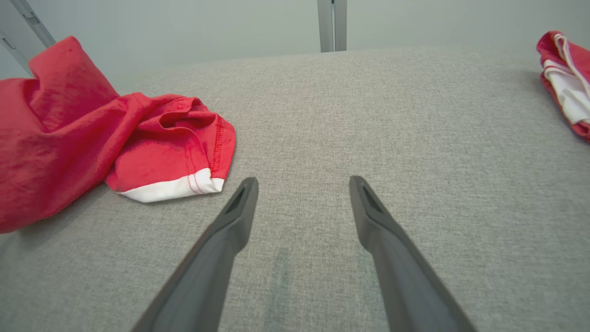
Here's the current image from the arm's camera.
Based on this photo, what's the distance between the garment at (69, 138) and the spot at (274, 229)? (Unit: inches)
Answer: 6.8in.
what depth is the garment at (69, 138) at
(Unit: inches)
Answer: 6.6in.
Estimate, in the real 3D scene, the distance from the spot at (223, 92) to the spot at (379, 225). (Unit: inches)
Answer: 10.6in.
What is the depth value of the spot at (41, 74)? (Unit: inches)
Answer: 6.7in.
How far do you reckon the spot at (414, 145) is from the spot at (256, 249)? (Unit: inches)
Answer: 5.7in.
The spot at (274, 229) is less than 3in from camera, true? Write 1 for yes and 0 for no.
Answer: 0
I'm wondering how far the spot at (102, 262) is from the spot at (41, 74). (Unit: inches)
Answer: 6.1in.
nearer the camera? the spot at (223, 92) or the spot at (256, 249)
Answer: The spot at (256, 249).
